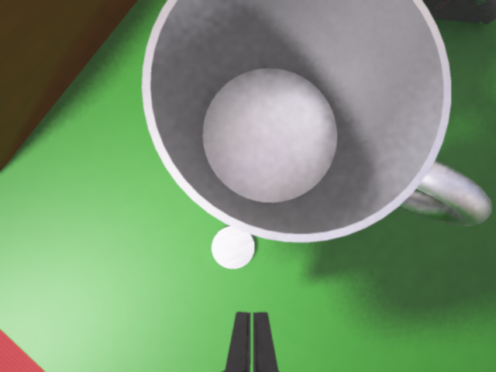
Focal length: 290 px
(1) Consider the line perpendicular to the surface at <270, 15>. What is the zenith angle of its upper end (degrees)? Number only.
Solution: 84
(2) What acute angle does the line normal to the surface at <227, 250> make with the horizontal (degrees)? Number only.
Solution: 90
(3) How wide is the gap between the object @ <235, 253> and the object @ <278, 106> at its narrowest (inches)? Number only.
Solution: 0.5
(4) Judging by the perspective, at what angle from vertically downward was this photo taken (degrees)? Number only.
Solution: 3
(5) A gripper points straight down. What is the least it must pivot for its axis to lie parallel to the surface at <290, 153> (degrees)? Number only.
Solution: 90
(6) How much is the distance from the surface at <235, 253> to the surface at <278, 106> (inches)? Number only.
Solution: 2.9
